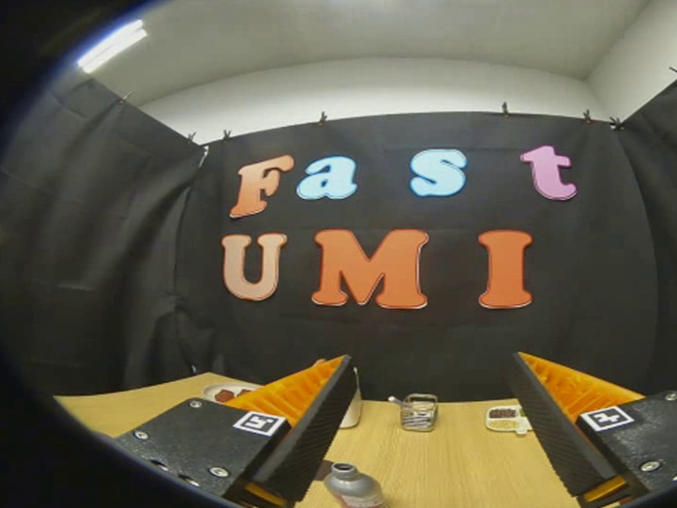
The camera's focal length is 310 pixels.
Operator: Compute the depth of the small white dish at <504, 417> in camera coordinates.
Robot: ~63.0 cm
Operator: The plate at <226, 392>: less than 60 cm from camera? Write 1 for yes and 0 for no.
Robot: 0
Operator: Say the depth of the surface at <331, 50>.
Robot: ~165.1 cm
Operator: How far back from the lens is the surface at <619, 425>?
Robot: ~4.6 cm
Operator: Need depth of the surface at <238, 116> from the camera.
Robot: ~162.1 cm
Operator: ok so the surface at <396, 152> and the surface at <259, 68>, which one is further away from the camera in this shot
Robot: the surface at <259, 68>
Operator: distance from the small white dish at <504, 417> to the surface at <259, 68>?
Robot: ~258.0 cm
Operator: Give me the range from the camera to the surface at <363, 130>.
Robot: ~109.5 cm
